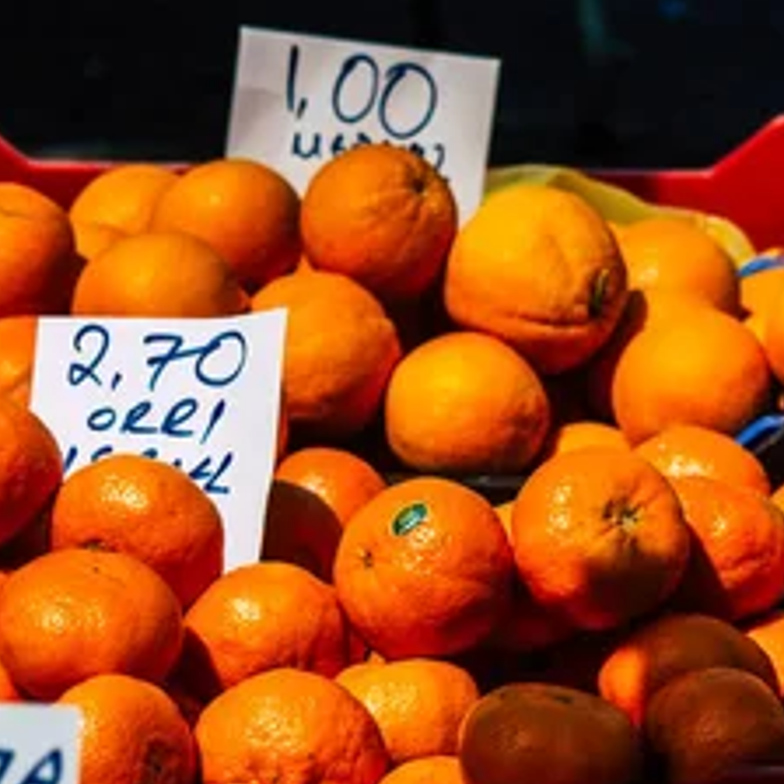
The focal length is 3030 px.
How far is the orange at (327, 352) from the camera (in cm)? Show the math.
Edges: (308, 269), (356, 431)
Physical size ≈ 17.1 cm
Size in the image = sqrt((356 - 308)^2 + (431 - 269)^2) = 169 px
Distance from the camera = focal length * physical size / size in the image = 3030 * 17.1 / 169 = 306.6 cm
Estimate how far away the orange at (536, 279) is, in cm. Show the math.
Edges: (459, 228), (621, 319)
Physical size ≈ 19.3 cm
Size in the image = sqrt((621 - 459)^2 + (319 - 228)^2) = 186 px
Distance from the camera = focal length * physical size / size in the image = 3030 * 19.3 / 186 = 314.4 cm
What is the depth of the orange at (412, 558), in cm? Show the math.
Edges: (332, 568), (514, 568)
Physical size ≈ 15.5 cm
Size in the image = 514 - 332 = 182 px
Distance from the camera = focal length * physical size / size in the image = 3030 * 15.5 / 182 = 258.0 cm
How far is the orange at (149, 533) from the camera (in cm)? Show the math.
Edges: (56, 495), (223, 568)
Physical size ≈ 15.7 cm
Size in the image = sqrt((223 - 56)^2 + (568 - 495)^2) = 182 px
Distance from the camera = focal length * physical size / size in the image = 3030 * 15.7 / 182 = 261.4 cm
